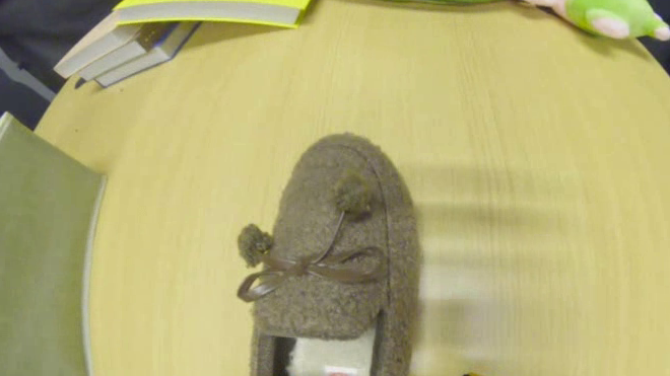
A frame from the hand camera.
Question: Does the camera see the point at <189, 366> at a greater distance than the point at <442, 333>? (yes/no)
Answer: Yes.

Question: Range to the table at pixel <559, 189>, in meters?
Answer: ~0.213 m.

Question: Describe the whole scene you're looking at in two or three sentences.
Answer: I'm looking down at a light wooden table with a fuzzy brown slipper-style shoe on it, decorated with a bow and two pom-poms. A few books are at the far left edge, and part of a green and pink object is at the far right. A flat, pale green item stands at the left side of the view.

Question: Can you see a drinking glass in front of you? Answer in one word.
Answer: No

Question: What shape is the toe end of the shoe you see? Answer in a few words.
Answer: Smooth and rounded

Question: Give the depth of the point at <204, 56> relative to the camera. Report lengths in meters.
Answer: ~0.391 m.

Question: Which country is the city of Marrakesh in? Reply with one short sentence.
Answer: Marrakesh is in Morocco.

